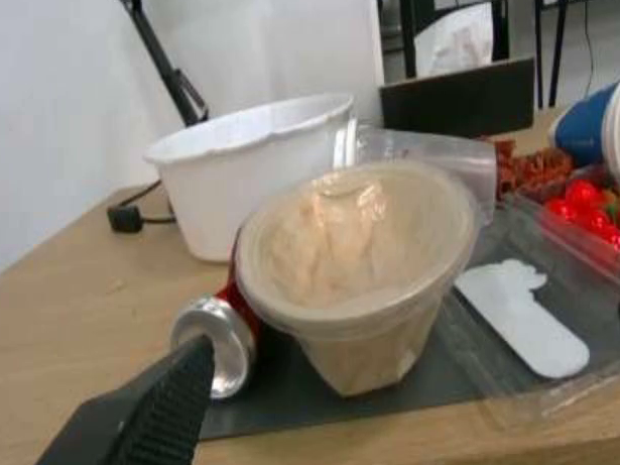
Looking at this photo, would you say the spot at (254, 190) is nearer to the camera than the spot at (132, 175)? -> Yes
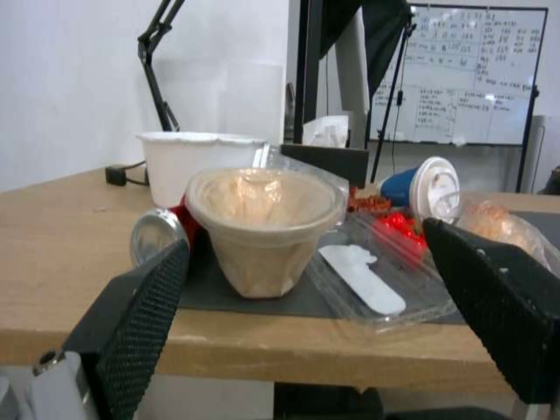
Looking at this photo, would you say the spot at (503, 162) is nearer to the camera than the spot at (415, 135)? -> No
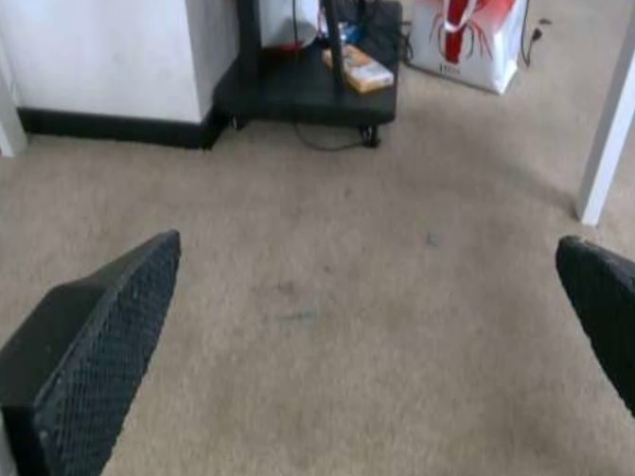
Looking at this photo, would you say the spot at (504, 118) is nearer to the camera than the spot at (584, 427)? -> No
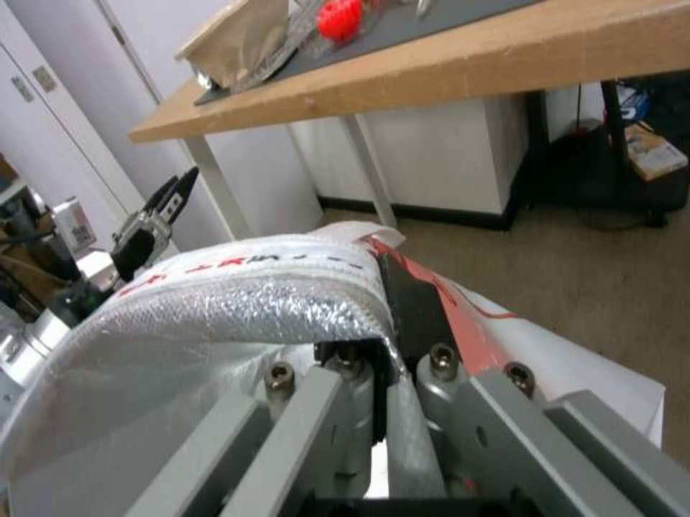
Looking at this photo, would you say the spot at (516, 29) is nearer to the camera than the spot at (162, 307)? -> No
